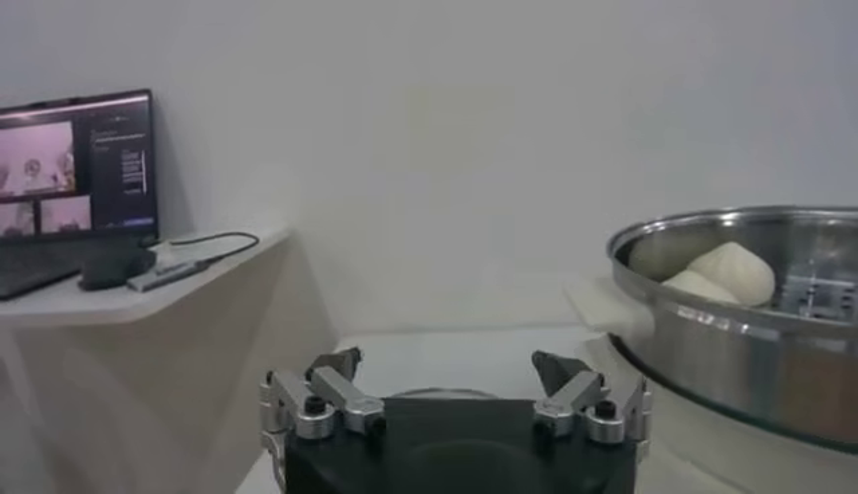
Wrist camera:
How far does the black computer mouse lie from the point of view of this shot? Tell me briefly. Close to 49.8 centimeters.
